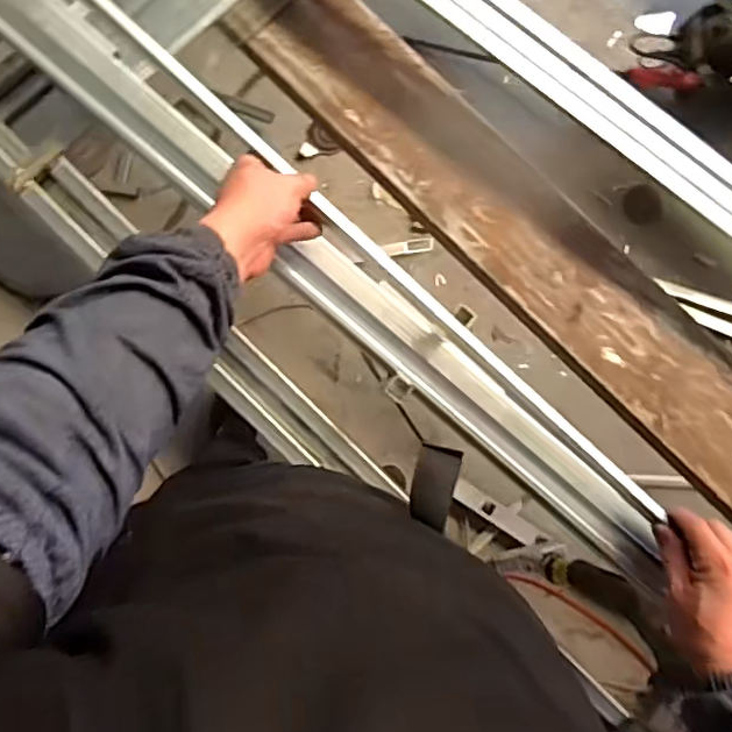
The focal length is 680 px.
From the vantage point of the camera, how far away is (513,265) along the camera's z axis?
0.84m

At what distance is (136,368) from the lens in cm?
43.3

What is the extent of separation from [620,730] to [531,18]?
2.481ft

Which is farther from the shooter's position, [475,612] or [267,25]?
[267,25]

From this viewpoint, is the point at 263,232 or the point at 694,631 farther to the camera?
the point at 694,631

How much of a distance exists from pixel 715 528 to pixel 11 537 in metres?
0.58

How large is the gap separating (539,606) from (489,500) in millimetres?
244

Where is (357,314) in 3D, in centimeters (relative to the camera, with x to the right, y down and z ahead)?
(-0.7, -5.6, 68.5)

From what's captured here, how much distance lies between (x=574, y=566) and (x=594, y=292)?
1.661ft

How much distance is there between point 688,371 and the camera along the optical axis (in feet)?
2.78

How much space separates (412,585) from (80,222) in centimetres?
53.9

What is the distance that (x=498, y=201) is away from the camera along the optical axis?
0.83 meters

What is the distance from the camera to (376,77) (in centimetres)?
82.4

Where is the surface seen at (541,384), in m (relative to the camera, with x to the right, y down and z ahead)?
(0.383, 0.029, 1.493)

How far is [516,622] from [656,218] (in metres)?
1.38

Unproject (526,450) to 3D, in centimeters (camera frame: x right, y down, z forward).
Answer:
(16.1, 7.8, 69.6)

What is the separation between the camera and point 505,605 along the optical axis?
38.6cm

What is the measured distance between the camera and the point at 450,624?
1.136 ft

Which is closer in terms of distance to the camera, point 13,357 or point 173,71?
point 13,357

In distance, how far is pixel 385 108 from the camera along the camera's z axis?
836 millimetres

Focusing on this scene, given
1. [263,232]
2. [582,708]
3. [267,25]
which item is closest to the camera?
[582,708]

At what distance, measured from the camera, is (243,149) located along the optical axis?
0.62 meters

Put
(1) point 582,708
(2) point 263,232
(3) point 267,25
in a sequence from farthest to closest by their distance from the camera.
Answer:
1. (3) point 267,25
2. (2) point 263,232
3. (1) point 582,708
